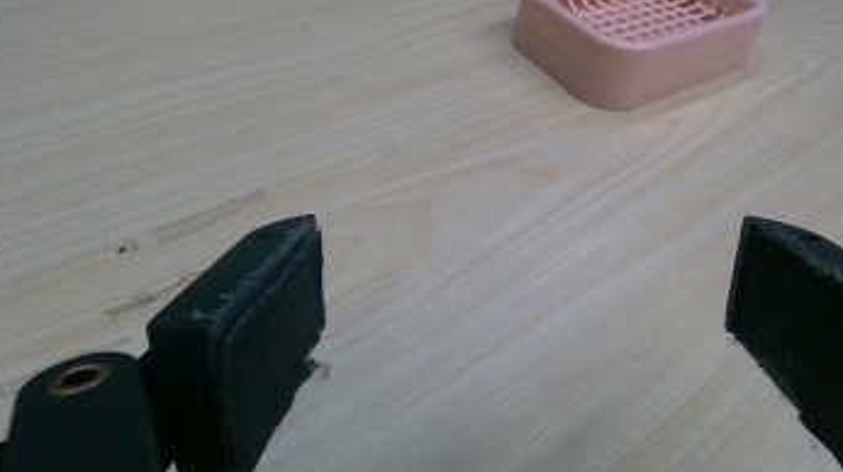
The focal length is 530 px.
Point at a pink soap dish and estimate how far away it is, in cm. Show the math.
Location: (637, 25)
Endpoints: (522, 51), (767, 10)
Size in the image = sqrt((767 - 522)^2 + (51 - 10)^2) = 248 px
Actual size ≈ 13.0 cm
Depth = focal length * actual size / size in the image = 530 * 13.0 / 248 = 27.8 cm
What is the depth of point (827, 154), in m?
0.251
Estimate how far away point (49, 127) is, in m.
0.215
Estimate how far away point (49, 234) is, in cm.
17.9
